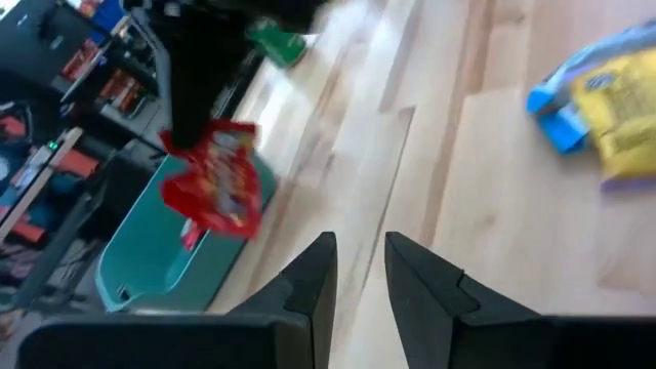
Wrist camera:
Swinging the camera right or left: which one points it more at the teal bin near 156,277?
Left

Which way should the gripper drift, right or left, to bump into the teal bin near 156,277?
Left

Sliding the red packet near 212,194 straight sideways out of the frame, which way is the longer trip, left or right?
Right

